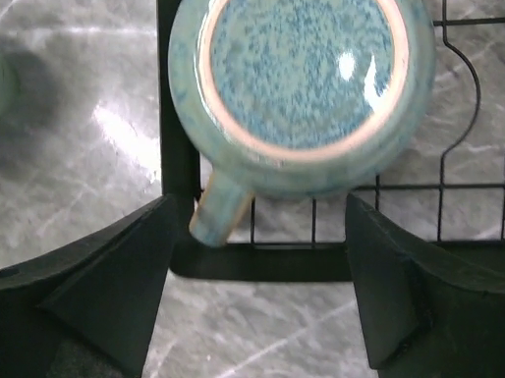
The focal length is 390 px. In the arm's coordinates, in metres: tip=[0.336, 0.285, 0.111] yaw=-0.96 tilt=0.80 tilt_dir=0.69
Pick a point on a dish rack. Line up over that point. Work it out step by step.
Dish rack: pixel (313, 260)
Spot straight below the gripper: (260, 203)
Error right in the image ≈ 0.023 m
Error up in the image ≈ -0.035 m
Image right, in the arm's axes = (cos(yaw), sin(yaw)) = (cos(-0.96), sin(-0.96)) = (0.574, -0.819)
Image up, in the arm's axes = (-sin(yaw), cos(yaw)) = (0.819, 0.574)
Move = error right · image right + error up · image up = 0.023 · (0.574, -0.819) + (-0.035) · (0.819, 0.574) = (-0.015, -0.039) m
Goal = tip + move = (0.336, 0.285) + (-0.015, -0.039) = (0.321, 0.246) m
Length of the move = √((-0.015)² + (-0.039)²) = 0.042 m
Lined up to begin with (within 0.02 m)? 0.042 ≥ 0.02, so no
